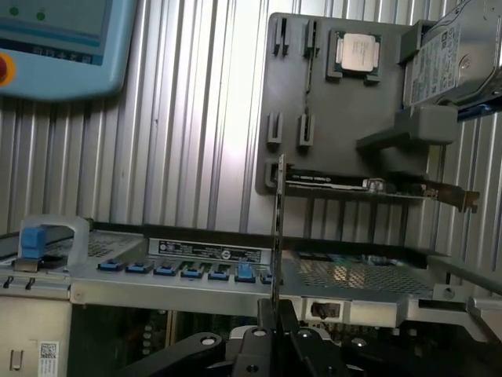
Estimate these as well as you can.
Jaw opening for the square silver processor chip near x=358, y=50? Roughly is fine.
5cm
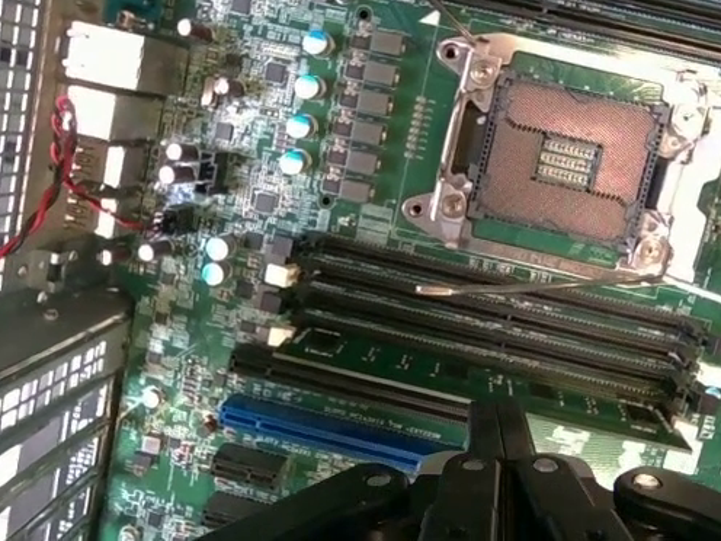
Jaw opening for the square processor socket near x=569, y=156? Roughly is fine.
6cm
